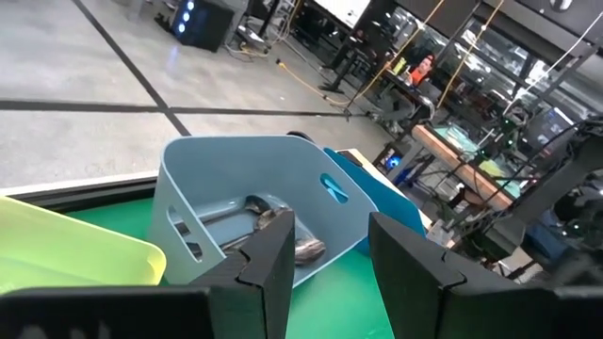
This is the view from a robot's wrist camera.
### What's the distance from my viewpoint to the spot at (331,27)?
About 507.2 cm.

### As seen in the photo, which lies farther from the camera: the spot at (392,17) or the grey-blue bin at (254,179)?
Farther: the spot at (392,17)

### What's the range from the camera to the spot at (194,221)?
The camera is 25.5 cm from the spot at (194,221).

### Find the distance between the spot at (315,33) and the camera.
It's about 521.0 cm away.

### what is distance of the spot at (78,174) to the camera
Roughly 130.2 cm from the viewpoint.

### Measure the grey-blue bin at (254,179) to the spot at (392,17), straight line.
Around 479.7 cm.

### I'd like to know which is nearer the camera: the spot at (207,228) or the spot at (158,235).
The nearer one is the spot at (158,235).

